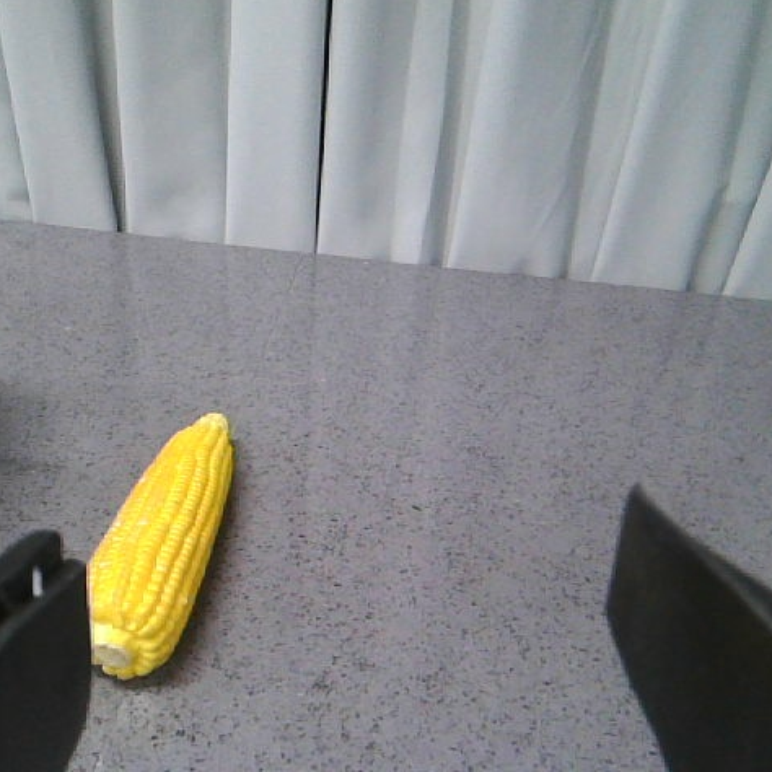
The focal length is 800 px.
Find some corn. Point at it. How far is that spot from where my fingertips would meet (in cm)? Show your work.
Where the fingertips would meet: pixel (349, 582), depth ≈ 11.7 cm
Corn: pixel (147, 564), depth ≈ 35.7 cm
Ahead = object depth − fingertip depth = 35.7 − 11.7 = 24.0 cm
Right of the fingertips ≈ -8.4 cm
Down from the fingertips ≈ 5.8 cm
Total distance = √(ahead² + right² + down²) = √(24.0² + (-8.4)² + 5.8²) = 26.1 cm
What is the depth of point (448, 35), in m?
0.67
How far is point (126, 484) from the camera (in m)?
0.48
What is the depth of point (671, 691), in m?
0.10
